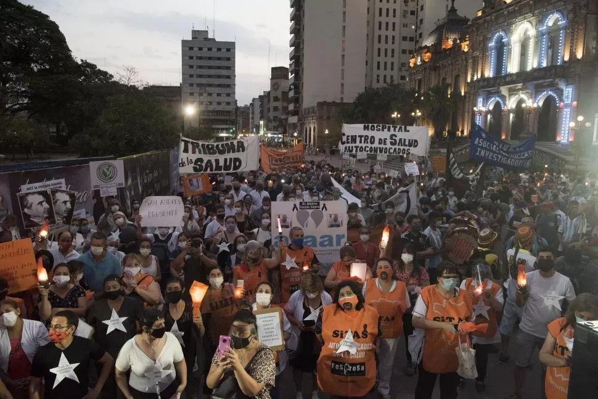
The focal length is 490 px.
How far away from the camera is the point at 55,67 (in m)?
40.4

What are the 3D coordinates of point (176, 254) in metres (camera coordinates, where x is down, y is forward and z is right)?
(0.87, 7.80, -1.96)

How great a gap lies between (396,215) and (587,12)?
126 feet

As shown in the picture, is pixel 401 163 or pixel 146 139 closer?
pixel 146 139

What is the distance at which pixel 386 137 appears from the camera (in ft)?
51.5

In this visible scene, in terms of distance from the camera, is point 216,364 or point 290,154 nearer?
point 216,364

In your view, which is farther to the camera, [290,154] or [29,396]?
[290,154]

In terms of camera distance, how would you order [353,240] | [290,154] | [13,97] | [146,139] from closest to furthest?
[353,240], [290,154], [146,139], [13,97]

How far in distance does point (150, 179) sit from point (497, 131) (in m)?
42.2

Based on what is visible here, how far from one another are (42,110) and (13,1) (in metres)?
9.52

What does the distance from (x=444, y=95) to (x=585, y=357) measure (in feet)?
191

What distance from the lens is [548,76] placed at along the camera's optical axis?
41.6 m

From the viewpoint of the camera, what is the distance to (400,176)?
1945cm

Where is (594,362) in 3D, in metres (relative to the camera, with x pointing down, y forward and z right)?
(0.86, 2.57, 1.55)

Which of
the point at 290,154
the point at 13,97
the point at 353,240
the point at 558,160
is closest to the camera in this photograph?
the point at 353,240

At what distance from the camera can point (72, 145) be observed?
94.6ft

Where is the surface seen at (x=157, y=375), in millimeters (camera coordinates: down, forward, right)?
(1485, 4121, -1191)

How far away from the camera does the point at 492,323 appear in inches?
221

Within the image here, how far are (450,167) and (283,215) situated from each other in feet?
27.1

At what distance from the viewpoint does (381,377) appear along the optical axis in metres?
5.60

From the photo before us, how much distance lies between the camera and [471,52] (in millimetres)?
54719

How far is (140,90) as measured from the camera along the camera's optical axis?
4028 centimetres

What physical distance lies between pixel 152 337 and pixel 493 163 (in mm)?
13015
